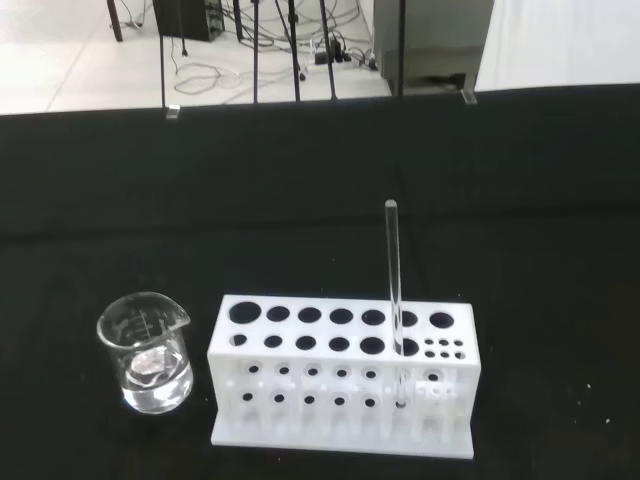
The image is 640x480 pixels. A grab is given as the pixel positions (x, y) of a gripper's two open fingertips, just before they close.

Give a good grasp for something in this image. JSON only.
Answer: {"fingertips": [[95, 356], [195, 322]]}

